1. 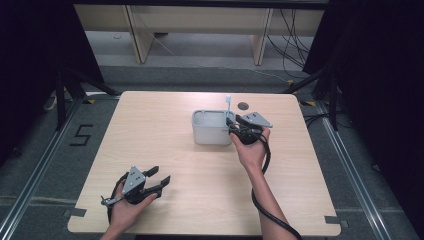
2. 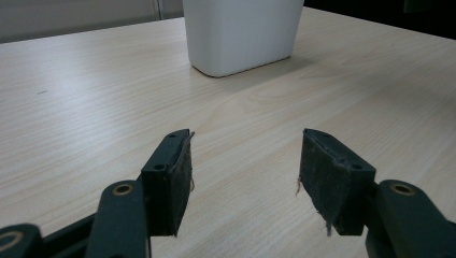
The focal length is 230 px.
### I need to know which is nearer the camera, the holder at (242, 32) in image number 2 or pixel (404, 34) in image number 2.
Going with the holder at (242, 32) in image number 2.

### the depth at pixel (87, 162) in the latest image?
16.8 centimetres or so.

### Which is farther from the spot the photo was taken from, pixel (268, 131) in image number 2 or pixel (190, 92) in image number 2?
Pixel (190, 92) in image number 2 sits farther back.

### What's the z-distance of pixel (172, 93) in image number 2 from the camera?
I'd say 24.6 centimetres.

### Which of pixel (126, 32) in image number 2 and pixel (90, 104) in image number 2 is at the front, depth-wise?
Pretty sure it's pixel (90, 104) in image number 2.

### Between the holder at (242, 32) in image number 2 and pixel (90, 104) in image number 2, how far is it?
roughly 17.3 centimetres

